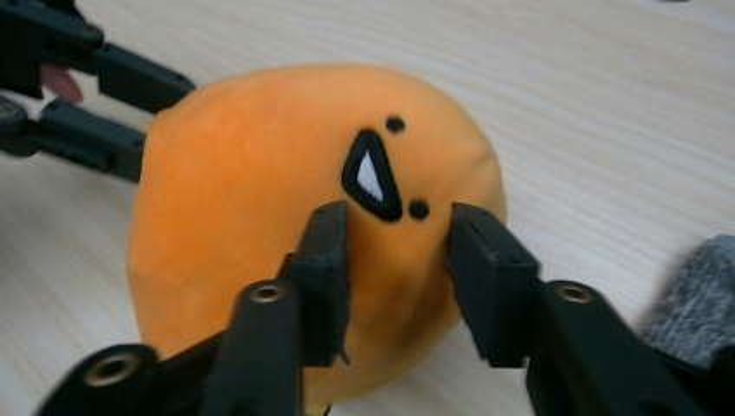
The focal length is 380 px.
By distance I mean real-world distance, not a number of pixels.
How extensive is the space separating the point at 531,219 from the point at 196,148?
0.543ft

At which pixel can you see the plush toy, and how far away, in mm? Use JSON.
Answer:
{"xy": [234, 193], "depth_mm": 98}

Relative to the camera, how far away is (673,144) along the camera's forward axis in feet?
0.69

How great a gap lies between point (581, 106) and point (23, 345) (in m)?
0.34

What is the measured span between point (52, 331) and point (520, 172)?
26.3cm

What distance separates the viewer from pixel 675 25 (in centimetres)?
25.2

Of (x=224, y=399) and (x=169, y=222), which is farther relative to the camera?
(x=169, y=222)

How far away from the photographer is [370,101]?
0.10 meters

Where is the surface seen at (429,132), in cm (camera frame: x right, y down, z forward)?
(1.7, -2.1, 10.1)

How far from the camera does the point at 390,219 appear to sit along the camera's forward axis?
98mm

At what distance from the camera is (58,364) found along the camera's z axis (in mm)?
185

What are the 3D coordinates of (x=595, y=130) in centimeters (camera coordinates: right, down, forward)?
(13.5, -4.6, 22.0)

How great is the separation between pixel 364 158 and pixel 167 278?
0.06 meters

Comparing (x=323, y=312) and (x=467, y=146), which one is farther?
(x=467, y=146)

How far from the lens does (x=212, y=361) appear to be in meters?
0.06

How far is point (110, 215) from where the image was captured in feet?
0.73

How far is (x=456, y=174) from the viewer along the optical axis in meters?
0.10

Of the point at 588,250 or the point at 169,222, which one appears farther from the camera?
the point at 588,250

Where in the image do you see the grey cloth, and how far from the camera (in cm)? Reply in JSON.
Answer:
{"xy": [694, 304], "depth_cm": 15.6}
